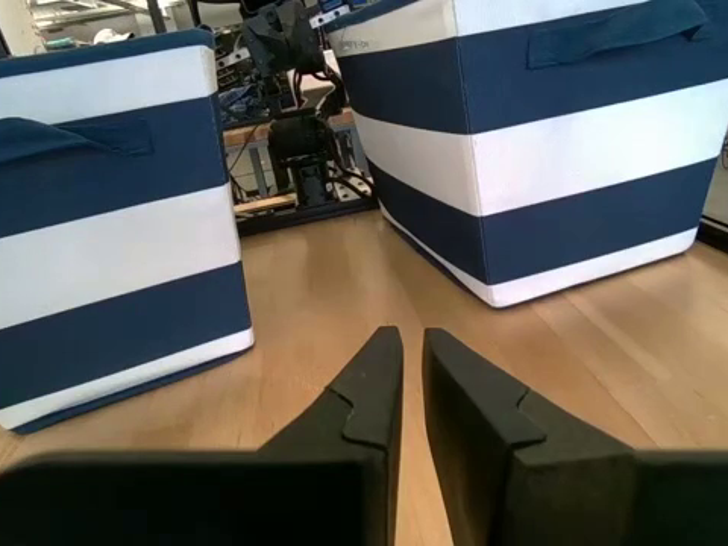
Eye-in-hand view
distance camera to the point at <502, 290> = 448 millimeters
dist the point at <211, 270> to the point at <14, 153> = 157 millimeters
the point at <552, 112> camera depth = 376 millimeters
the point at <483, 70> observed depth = 351 millimeters
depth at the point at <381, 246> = 641 millimeters
